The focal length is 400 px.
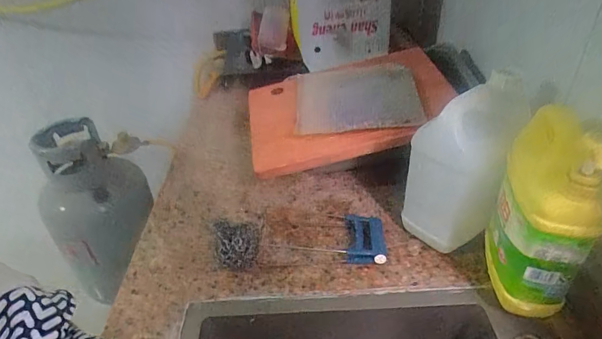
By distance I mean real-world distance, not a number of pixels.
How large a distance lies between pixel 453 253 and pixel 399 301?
11.3 centimetres

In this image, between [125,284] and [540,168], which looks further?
[125,284]

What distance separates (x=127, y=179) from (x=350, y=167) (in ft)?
2.66

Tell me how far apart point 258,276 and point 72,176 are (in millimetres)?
850

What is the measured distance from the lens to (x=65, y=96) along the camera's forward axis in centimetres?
137.2

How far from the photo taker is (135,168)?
4.262 feet

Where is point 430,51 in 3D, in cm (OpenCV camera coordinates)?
(25.7, -23.5, 80.0)

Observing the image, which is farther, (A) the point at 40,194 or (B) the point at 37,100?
(B) the point at 37,100

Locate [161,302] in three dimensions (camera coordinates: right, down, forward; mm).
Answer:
(-183, 174, 527)

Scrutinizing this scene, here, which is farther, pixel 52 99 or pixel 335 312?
pixel 52 99

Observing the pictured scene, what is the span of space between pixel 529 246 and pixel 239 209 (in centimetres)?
41.2

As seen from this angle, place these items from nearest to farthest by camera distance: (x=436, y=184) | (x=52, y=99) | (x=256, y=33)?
1. (x=436, y=184)
2. (x=256, y=33)
3. (x=52, y=99)

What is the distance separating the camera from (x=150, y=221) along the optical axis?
2.100ft

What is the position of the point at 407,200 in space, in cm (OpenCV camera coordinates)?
(15.0, 4.4, 56.8)

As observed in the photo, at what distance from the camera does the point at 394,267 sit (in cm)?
54.6

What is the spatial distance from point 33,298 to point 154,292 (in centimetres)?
29.7

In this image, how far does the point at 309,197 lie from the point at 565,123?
0.38 m

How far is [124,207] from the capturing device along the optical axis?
1.18 m

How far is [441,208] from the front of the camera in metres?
0.54

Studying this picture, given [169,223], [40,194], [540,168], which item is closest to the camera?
[540,168]

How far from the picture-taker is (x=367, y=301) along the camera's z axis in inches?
19.99

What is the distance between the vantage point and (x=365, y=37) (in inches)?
34.43

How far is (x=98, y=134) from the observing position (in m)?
1.22
